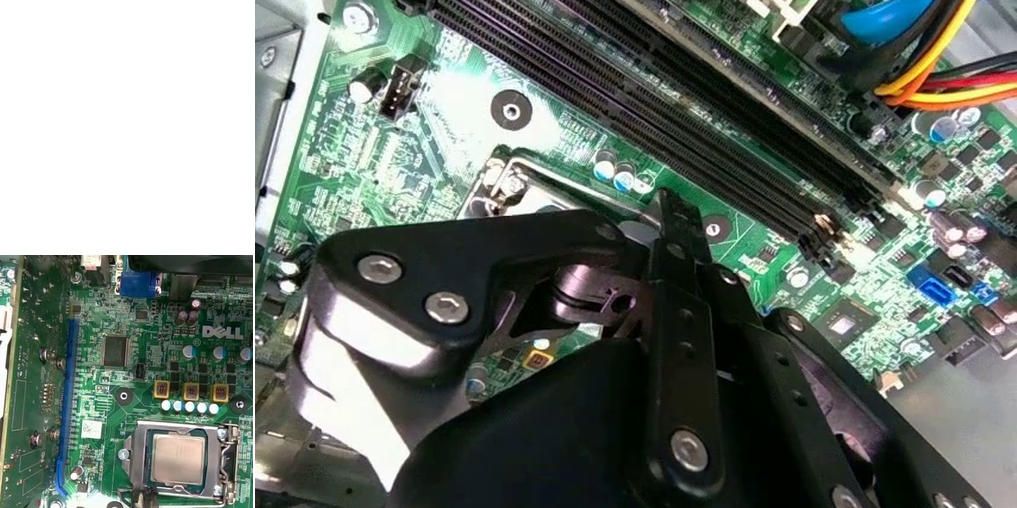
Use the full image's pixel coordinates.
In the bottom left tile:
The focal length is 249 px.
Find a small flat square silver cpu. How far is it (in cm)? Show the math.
Position in the image: (177, 457)
Edge pixels: (152, 457), (203, 461)
Apparent size = √((203 − 152)² + (461 − 457)²) = 51 px
Physical size ≈ 3.2 cm
Distance = focal length × physical size ÷ apparent size = 249 × 3.2 ÷ 51 = 15.6 cm
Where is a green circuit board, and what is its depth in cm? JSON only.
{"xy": [127, 376], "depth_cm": 16.4}
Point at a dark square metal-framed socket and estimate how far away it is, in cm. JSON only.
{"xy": [223, 463], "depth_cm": 15.5}
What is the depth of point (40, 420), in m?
0.12
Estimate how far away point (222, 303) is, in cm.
16.2
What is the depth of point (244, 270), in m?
0.11
